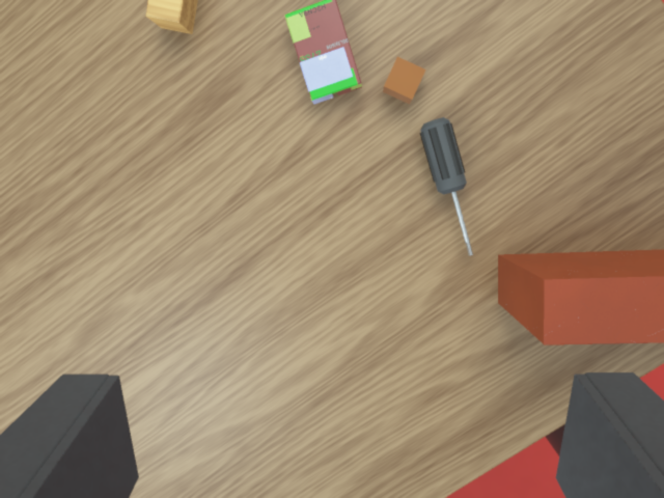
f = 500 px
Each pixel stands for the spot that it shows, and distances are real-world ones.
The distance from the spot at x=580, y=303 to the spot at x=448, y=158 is 125 mm.
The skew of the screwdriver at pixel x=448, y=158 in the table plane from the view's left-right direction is 73°.
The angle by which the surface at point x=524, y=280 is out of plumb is 0°.
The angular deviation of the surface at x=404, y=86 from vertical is 90°.
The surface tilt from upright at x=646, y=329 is 90°.
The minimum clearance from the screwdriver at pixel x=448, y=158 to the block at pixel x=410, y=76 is 17 mm.
